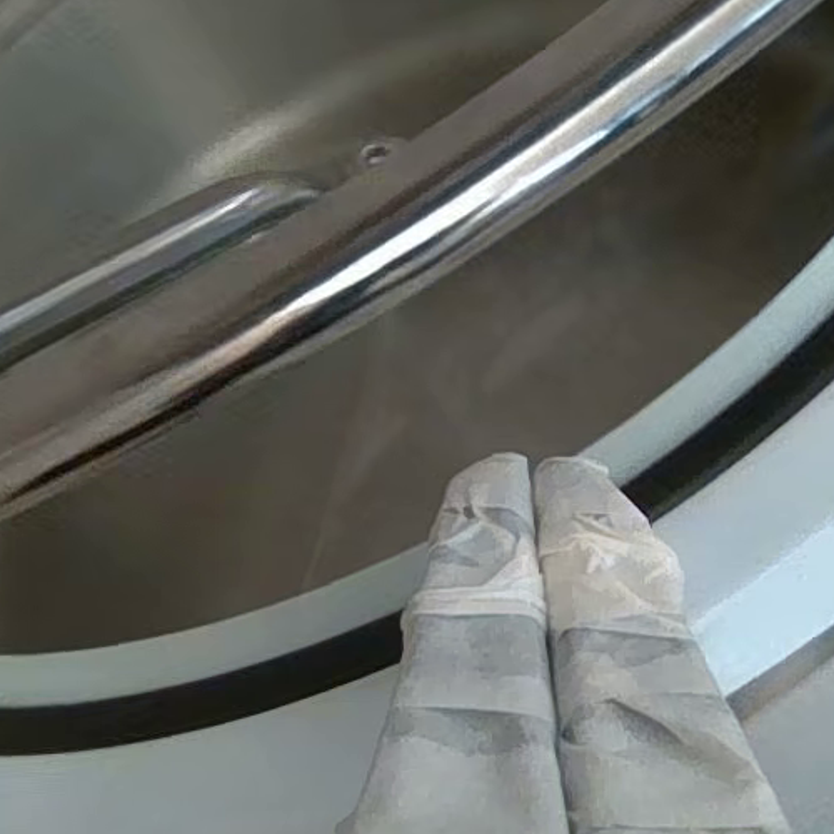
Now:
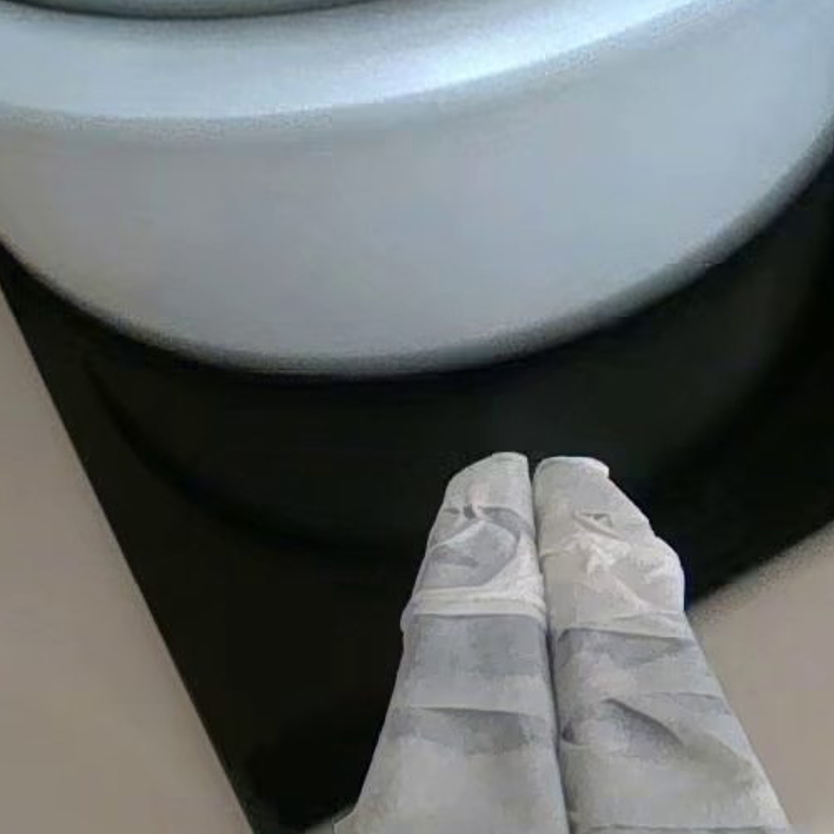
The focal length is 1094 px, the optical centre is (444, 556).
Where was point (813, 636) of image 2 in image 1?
out of view
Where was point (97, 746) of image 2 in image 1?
out of view
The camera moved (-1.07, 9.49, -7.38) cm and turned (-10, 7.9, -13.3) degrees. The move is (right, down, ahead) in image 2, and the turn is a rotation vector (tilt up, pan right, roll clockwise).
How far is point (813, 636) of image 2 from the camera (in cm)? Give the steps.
In image 1: out of view, so can't triangulate
Depth by eye ~ 28.2 cm
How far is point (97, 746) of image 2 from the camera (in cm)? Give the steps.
In image 1: out of view, so can't triangulate
Depth by eye ~ 29.2 cm
